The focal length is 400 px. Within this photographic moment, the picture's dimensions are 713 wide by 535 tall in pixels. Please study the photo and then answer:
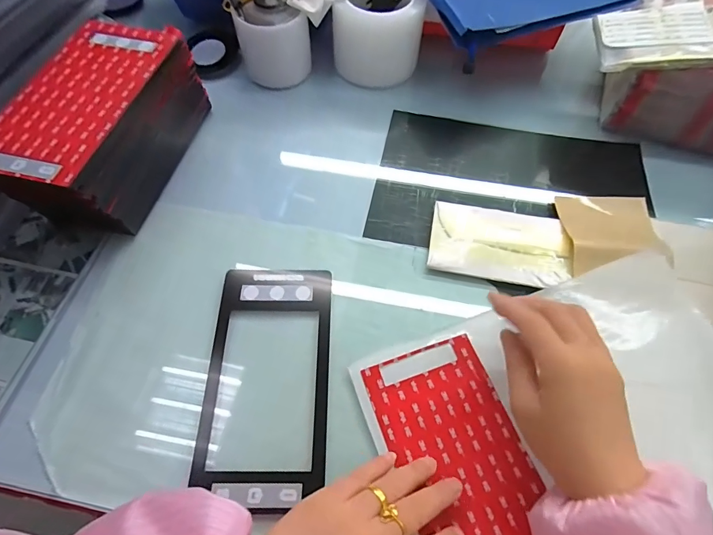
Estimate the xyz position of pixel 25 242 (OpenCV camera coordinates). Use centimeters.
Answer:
(-33.6, -2.5, 40.1)

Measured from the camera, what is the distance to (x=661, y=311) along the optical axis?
35.5 cm

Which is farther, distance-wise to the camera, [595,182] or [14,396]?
[595,182]

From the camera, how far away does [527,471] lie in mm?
297

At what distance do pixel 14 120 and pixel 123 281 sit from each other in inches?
6.33

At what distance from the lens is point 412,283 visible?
382mm

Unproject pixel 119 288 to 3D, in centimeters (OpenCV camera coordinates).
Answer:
(-22.7, 2.0, 37.8)

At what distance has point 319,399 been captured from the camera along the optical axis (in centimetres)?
32.3

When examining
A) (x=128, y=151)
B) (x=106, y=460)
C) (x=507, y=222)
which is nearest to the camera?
(x=106, y=460)

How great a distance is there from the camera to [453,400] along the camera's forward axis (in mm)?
323

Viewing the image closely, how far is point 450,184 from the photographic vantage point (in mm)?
440

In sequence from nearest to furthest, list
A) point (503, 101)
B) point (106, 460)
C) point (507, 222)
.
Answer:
point (106, 460)
point (507, 222)
point (503, 101)

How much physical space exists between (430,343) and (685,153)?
1.346ft

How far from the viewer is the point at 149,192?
40.9 cm

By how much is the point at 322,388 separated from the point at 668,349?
29.8cm

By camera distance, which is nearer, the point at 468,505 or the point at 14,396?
the point at 468,505

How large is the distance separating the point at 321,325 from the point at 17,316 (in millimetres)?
276

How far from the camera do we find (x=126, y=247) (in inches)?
15.66

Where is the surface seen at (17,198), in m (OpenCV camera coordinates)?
(-0.339, -0.070, 0.396)

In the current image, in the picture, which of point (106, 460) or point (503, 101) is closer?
point (106, 460)

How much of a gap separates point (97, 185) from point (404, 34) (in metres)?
0.38

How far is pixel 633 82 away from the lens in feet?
1.41

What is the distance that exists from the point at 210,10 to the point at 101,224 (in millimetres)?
383
